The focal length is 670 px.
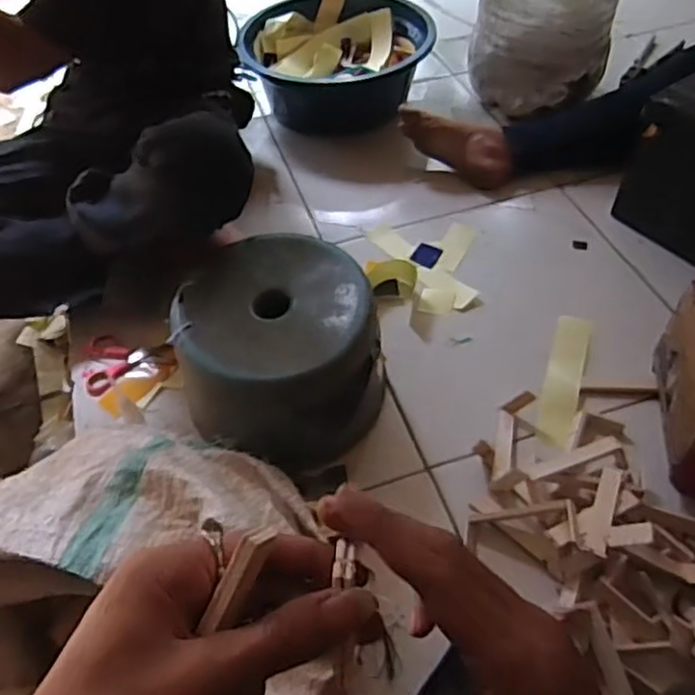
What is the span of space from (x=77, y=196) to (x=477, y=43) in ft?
2.383

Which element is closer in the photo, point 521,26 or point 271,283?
point 271,283

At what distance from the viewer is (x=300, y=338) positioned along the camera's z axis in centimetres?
72.5

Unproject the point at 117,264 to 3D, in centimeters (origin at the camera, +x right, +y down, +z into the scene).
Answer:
(-31.2, -11.2, 89.3)

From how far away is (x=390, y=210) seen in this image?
106.4 centimetres

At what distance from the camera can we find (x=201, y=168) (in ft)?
2.447

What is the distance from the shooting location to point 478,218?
1.043 m

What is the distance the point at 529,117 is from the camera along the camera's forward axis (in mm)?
1180

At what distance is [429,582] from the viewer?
10.52 inches

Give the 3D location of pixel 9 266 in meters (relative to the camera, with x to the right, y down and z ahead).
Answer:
(-0.458, -0.109, 0.883)

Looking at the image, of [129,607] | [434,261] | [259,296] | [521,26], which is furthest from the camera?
[521,26]

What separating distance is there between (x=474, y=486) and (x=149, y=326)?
1.614 ft

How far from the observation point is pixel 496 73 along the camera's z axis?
1.206 metres

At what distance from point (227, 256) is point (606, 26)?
2.442 ft

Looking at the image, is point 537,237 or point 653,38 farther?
point 653,38

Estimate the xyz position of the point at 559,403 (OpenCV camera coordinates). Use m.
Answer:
(0.255, 0.066, 0.840)

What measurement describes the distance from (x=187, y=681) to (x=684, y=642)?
22.10 inches

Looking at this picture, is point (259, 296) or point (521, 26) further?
point (521, 26)

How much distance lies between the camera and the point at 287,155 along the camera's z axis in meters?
1.165

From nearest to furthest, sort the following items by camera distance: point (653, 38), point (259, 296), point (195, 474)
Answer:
point (195, 474) < point (259, 296) < point (653, 38)

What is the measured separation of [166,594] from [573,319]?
75.6 centimetres

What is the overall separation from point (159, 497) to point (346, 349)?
0.784ft

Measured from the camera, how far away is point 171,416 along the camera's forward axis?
2.850 ft
